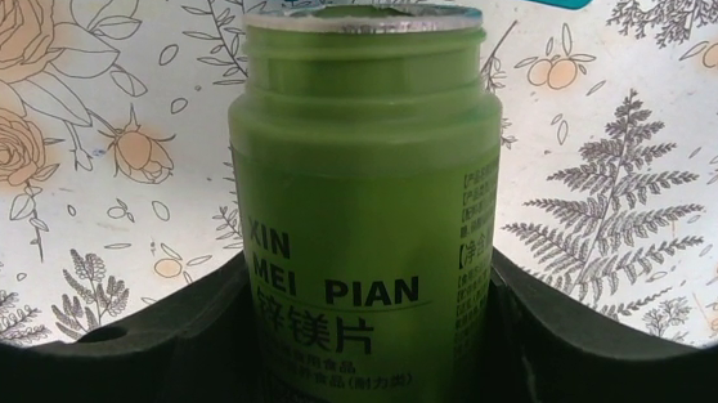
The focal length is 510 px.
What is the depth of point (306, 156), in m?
0.074
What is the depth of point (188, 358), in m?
0.071
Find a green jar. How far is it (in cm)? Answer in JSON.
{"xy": [364, 121], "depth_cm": 7.3}
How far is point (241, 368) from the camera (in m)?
0.097
